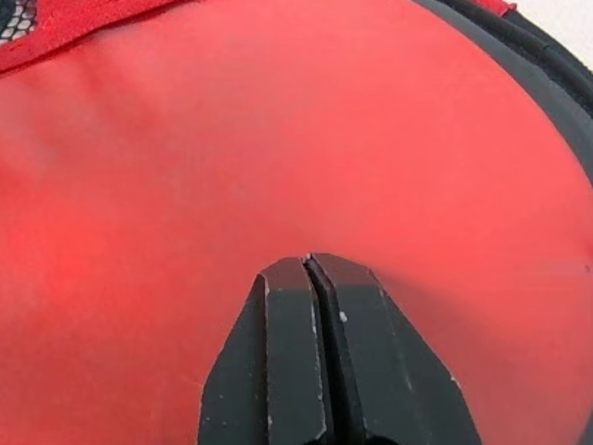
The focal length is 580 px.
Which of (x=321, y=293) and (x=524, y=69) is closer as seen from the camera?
(x=321, y=293)

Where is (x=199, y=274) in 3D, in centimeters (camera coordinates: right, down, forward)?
(-1.8, 1.0, 10.6)

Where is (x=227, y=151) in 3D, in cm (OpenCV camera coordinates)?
(-1.5, -1.5, 12.2)

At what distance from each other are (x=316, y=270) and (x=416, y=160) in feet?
0.140

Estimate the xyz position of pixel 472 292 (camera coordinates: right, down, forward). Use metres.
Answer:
(0.031, 0.012, 0.107)

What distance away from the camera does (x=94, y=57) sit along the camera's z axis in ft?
0.435

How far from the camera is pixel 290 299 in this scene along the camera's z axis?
0.259 ft

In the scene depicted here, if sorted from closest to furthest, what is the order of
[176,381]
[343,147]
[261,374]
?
[261,374]
[176,381]
[343,147]

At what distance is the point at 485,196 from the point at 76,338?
82 millimetres

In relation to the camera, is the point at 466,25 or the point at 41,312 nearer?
the point at 41,312

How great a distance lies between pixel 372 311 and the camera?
0.248 feet

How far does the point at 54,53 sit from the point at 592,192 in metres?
0.122

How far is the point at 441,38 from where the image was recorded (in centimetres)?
14.2

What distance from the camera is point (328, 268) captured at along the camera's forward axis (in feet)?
0.297

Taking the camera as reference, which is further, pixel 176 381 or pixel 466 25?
pixel 466 25

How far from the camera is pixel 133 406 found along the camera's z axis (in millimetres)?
95

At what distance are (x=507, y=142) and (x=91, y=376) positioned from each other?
0.095m

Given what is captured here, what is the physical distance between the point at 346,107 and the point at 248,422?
0.084 metres

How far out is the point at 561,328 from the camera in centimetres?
10.5

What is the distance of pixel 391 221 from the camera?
0.374 feet

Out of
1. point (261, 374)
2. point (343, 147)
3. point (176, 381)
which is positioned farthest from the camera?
point (343, 147)

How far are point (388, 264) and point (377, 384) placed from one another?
0.045m

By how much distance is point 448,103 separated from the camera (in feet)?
0.431
